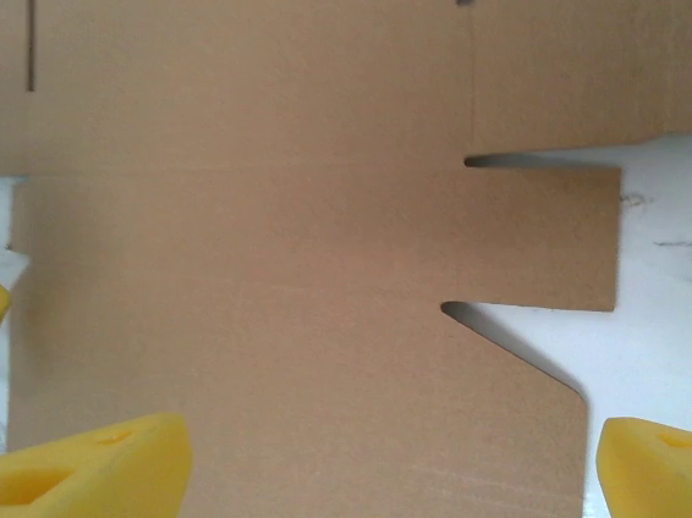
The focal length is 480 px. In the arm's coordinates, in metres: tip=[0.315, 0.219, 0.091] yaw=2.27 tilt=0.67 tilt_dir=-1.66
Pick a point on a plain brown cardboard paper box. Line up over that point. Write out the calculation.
Plain brown cardboard paper box: pixel (355, 418)
Where the gripper would land: (509, 368)
Error right in the picture ≈ -0.062 m
Error up in the picture ≈ -0.026 m
Picture right, in the arm's axes = (cos(yaw), sin(yaw)) = (cos(2.27), sin(2.27)) = (-0.644, 0.765)
Picture up, in the arm's axes = (-sin(yaw), cos(yaw)) = (-0.765, -0.644)
Move = error right × picture right + error up × picture up = -0.062 × (-0.644, 0.765) + (-0.026) × (-0.765, -0.644) = (0.060, -0.031) m
Goal = tip + move = (0.315, 0.219) + (0.060, -0.031) = (0.375, 0.188) m
Distance to move = √(0.060² + (-0.031)²) = 0.068 m
Lined up before the move (within 0.02 m)? 0.068 ≥ 0.02, so no
